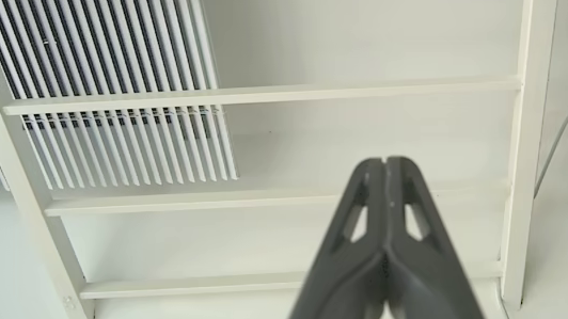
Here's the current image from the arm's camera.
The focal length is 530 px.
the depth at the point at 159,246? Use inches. Estimated at 45.3 in.
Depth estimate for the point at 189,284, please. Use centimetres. 111.4 cm.
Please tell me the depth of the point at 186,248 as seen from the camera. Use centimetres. It's roughly 114.2 cm from the lens.
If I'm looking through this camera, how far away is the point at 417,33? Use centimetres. Approximately 100.2 cm.
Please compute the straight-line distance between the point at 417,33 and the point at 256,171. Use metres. 0.445 m
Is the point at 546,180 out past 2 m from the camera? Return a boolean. false
